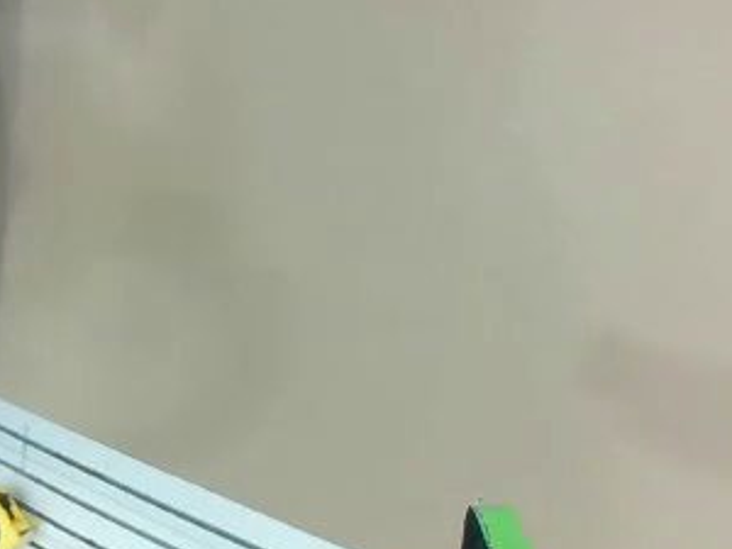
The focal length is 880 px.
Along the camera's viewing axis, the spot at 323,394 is 39.6cm out.
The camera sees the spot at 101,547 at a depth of 64.3cm.
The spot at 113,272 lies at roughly 43.5cm from the camera.
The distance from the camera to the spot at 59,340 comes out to 45.5cm.
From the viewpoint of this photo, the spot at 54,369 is 45.9cm away.
